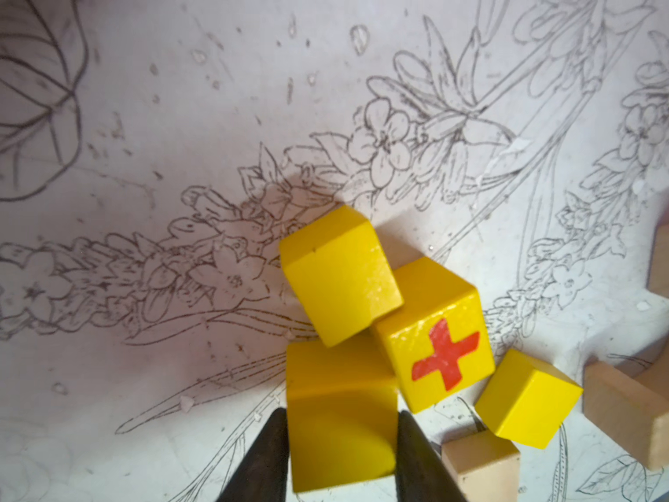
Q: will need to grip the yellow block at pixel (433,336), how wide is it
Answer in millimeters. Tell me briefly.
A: About 29 millimetres across.
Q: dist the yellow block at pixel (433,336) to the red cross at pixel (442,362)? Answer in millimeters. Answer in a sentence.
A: It comes to 9 millimetres.
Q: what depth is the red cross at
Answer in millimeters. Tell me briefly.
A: Roughly 84 millimetres from the viewpoint.
